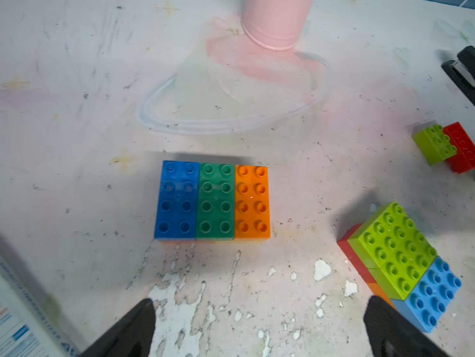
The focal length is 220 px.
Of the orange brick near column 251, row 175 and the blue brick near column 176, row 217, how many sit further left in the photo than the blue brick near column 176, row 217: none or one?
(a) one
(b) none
b
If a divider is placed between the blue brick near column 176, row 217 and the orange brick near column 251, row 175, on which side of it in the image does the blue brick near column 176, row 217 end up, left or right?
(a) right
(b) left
b
